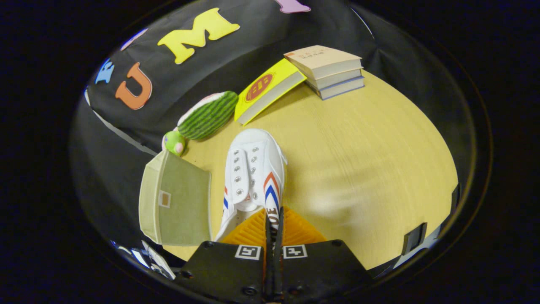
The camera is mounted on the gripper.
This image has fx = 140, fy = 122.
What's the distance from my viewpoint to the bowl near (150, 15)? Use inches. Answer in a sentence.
I can't answer that: there isn't a bowl in the photo.
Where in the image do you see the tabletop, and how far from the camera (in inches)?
(371, 160), 8.4 inches
